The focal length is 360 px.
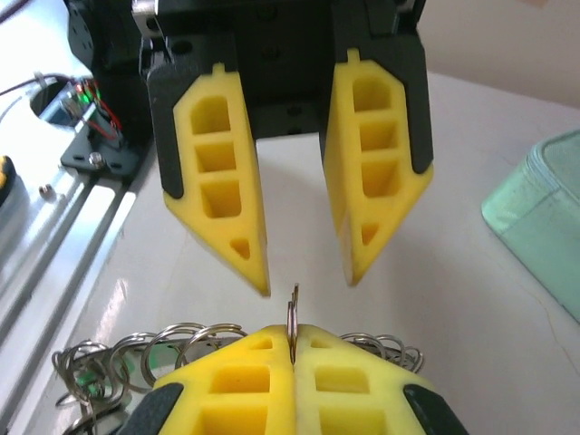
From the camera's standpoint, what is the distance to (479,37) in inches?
22.90

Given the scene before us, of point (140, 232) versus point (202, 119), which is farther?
point (140, 232)

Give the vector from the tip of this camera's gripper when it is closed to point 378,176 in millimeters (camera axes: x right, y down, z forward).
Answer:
(25, -46, 11)

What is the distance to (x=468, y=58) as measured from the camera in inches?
23.98

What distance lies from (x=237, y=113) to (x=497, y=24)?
25.33 inches

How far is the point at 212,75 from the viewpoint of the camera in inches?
4.05

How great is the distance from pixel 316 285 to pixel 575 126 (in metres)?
0.556

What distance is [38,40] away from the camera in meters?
0.439

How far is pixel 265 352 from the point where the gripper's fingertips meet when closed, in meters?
0.020

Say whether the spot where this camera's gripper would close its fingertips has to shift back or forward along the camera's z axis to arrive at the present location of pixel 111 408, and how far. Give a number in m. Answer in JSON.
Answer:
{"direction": "forward", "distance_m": 0.131}

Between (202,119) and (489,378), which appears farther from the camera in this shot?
(489,378)

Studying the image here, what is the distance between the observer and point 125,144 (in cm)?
35.7

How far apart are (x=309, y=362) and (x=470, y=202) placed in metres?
0.409

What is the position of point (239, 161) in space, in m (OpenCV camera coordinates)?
(-0.013, -0.015, 0.099)

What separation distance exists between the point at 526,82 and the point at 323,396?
0.764m

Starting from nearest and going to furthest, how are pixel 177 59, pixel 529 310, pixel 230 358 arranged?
1. pixel 230 358
2. pixel 177 59
3. pixel 529 310

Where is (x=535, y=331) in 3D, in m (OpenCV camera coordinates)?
(0.231, 0.106, 0.330)

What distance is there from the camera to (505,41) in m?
0.583

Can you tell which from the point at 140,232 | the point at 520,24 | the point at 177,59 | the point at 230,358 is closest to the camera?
the point at 230,358

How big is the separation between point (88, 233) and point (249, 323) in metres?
0.158

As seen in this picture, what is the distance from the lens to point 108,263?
289mm

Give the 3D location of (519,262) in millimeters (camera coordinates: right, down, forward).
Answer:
(247, 48, 377)

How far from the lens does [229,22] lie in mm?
107

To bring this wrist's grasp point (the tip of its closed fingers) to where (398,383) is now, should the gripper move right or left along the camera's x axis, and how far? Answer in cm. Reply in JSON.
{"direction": "right", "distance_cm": 1.8}

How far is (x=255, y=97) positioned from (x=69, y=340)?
0.226 meters

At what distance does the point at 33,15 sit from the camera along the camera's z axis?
1.529 feet

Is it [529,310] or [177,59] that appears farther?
[529,310]
